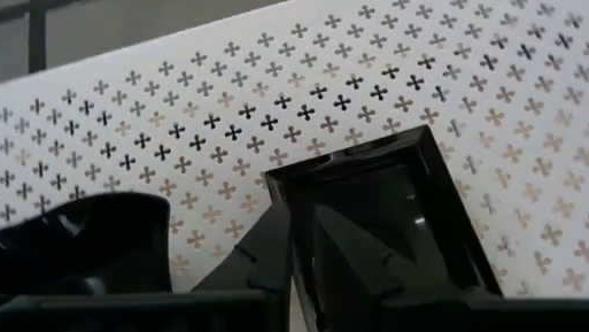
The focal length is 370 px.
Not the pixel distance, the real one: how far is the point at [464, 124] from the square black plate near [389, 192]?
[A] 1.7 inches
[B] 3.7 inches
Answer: [A] 1.7 inches
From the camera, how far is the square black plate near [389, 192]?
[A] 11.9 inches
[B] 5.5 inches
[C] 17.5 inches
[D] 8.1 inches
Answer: [B] 5.5 inches
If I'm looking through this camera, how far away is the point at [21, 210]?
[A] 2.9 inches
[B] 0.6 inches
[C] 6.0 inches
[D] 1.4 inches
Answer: [C] 6.0 inches
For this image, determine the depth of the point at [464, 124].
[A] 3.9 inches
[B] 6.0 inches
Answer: [B] 6.0 inches
